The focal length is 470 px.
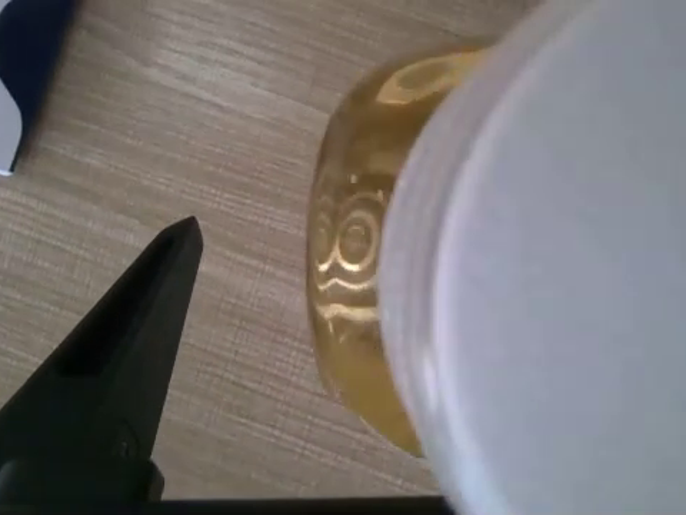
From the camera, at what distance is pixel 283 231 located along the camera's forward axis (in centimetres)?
19.5

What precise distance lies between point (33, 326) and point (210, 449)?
0.10 metres

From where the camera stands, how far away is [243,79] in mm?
196

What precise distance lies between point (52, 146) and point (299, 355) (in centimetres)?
14.3

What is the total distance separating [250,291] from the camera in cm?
19.7

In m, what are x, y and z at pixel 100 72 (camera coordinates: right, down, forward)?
(-0.106, -0.081, 0.202)

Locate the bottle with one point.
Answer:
(362,272)

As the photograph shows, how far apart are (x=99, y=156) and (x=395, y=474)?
18.5 cm

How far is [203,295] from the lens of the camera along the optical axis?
199 mm

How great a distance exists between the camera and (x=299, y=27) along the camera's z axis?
0.19 m

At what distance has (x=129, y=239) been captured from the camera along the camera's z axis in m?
0.20

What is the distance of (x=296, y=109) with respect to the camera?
0.19 meters

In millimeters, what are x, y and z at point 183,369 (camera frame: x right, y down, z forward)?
(-68, 48, 199)

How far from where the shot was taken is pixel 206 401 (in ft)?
0.65

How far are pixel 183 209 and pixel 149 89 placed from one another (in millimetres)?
54
